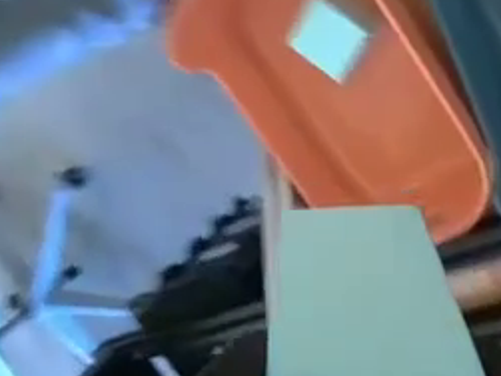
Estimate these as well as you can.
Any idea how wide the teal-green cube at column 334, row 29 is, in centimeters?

3.3 centimeters

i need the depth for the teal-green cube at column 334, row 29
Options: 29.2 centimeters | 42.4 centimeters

29.2 centimeters

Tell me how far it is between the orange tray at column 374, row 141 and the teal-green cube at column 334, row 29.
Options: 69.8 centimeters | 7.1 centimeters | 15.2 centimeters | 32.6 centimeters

7.1 centimeters

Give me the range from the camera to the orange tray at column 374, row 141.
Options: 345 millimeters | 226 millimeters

345 millimeters

